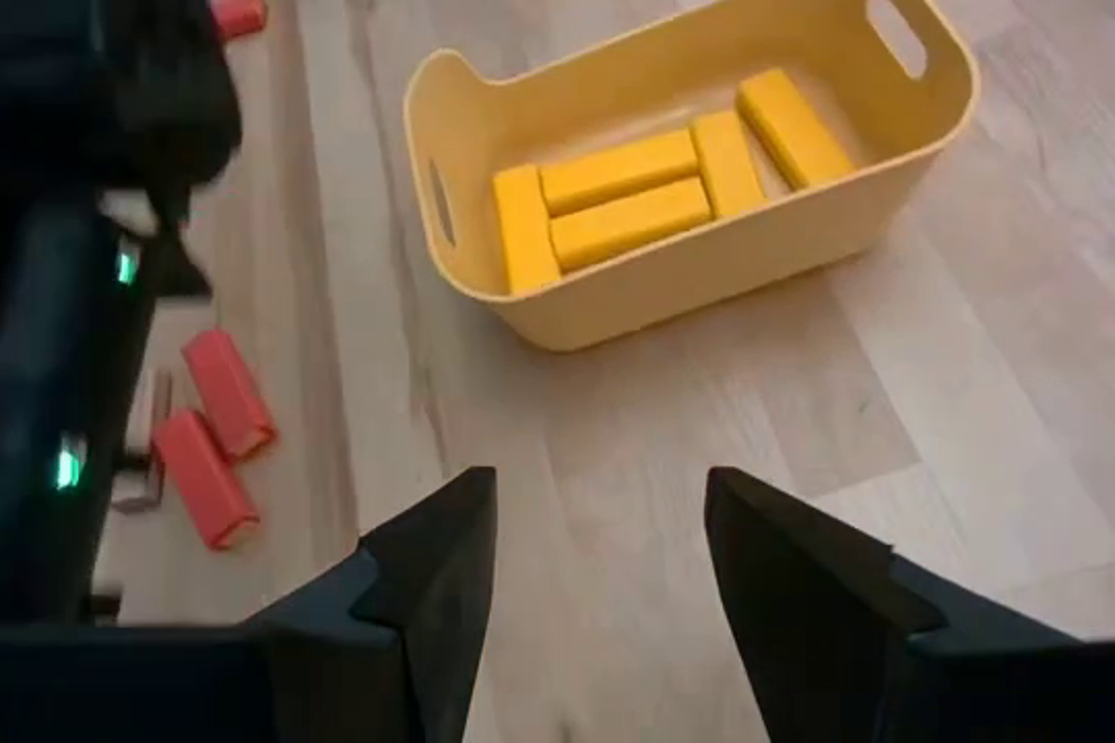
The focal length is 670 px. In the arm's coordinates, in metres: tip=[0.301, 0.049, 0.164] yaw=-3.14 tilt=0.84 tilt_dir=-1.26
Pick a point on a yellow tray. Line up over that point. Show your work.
Yellow tray: at (626, 91)
Where the gripper would land: (708, 595)
Gap right in the image ≈ -0.015 m
Gap up in the image ≈ 0.237 m
Image right, in the arm's axes = (cos(yaw), sin(yaw)) = (cos(-3.14), sin(-3.14)) = (-1.000, -0.002)
Image up, in the arm's axes = (-sin(yaw), cos(yaw)) = (0.002, -1.000)
Move = gap right × image right + gap up × image up = -0.015 × (-1.000, -0.002) + 0.237 × (0.002, -1.000) = (0.015, -0.237) m
Target = tip + move = (0.301, 0.049) + (0.015, -0.237) = (0.316, -0.188) m
Length of the move = √(0.015² + (-0.237)²) = 0.237 m
Lined up before moving (within 0.02 m)? 0.237 ≥ 0.02, so no
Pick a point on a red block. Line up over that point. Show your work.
Red block: at (221, 508)
Where the gripper would land: (708, 595)
Gap right in the image ≈ -0.216 m
Gap up in the image ≈ 0.041 m
Image right, in the arm's axes = (cos(yaw), sin(yaw)) = (cos(-3.14), sin(-3.14)) = (-1.000, -0.002)
Image up, in the arm's axes = (-sin(yaw), cos(yaw)) = (0.002, -1.000)
Move = gap right × image right + gap up × image up = -0.216 × (-1.000, -0.002) + 0.041 × (0.002, -1.000) = (0.216, -0.041) m
Target = tip + move = (0.301, 0.049) + (0.216, -0.041) = (0.517, 0.008) m
Length of the move = √(0.216² + (-0.041)²) = 0.220 m
Lined up before moving (within 0.02 m)? 0.220 ≥ 0.02, so no
